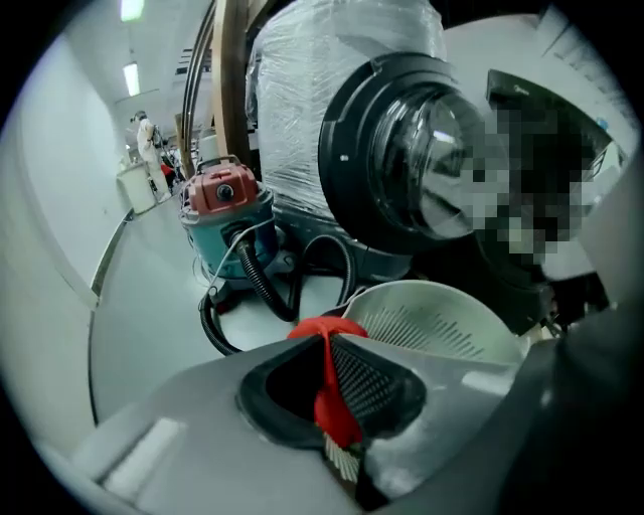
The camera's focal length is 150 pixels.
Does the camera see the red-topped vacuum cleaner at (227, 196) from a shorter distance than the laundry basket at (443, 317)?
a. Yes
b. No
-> b.
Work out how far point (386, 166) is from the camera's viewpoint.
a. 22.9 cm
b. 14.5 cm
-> a.
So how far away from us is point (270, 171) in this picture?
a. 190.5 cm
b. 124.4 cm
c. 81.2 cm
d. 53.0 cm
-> d.
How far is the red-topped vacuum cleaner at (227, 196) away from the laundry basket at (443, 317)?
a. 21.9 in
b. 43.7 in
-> a.
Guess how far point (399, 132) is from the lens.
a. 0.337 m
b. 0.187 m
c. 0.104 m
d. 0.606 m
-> b.
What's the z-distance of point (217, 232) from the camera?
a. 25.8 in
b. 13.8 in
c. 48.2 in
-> b.
